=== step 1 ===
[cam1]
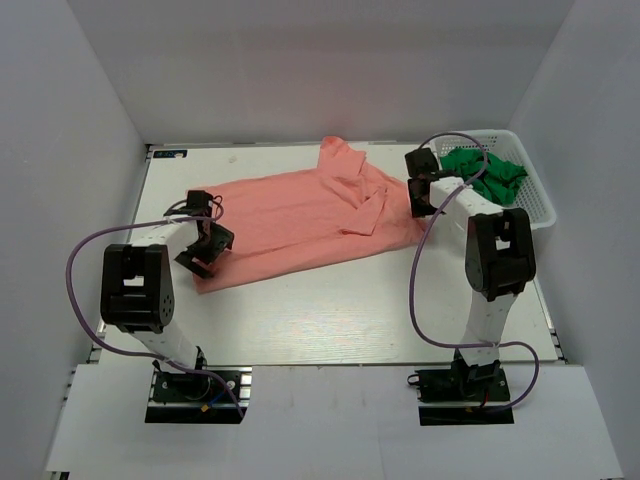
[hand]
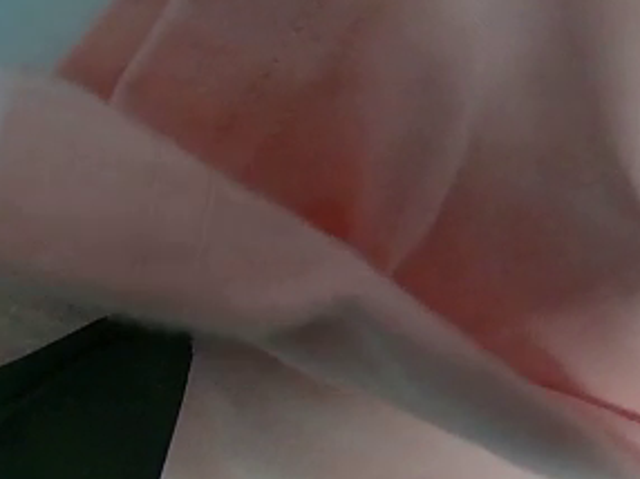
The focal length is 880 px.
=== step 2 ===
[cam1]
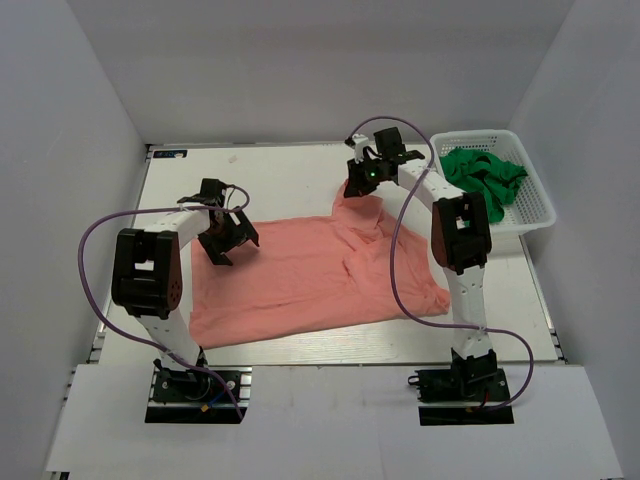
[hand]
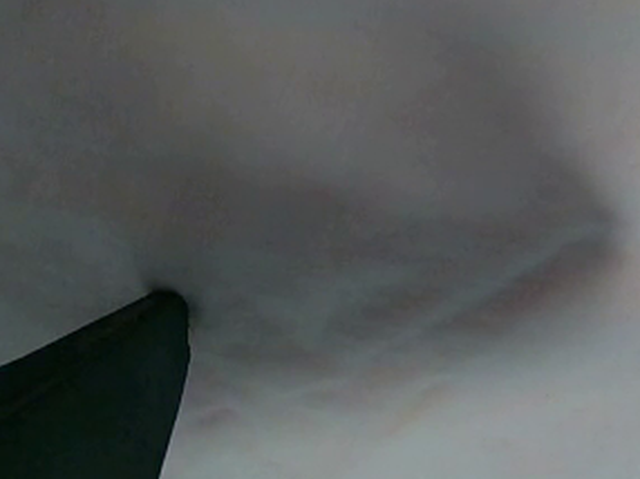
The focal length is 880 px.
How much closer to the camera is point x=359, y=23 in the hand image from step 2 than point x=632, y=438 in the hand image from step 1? 4.7 centimeters
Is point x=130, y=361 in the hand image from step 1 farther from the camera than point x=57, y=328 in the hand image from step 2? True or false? false
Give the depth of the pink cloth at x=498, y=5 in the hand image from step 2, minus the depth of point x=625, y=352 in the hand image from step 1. -3.7 centimeters
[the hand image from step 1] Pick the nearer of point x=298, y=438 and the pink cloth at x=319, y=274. the pink cloth at x=319, y=274
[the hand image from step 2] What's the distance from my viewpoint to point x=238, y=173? approx. 13.8 centimeters
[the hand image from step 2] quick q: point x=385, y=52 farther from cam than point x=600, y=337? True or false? false
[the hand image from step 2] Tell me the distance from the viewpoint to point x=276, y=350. approx. 16.7 centimeters
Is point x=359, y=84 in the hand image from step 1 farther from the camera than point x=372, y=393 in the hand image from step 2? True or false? false
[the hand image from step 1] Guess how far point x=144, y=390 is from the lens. approx. 13.9 centimeters
